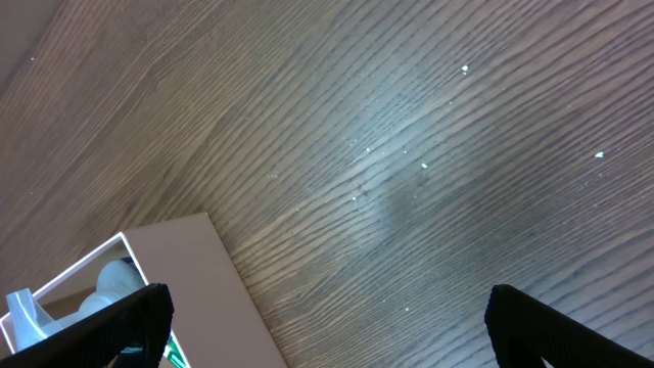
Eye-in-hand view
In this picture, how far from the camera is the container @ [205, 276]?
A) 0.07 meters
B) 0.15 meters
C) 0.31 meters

C

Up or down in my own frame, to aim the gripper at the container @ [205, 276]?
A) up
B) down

B

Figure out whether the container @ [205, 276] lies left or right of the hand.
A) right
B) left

B

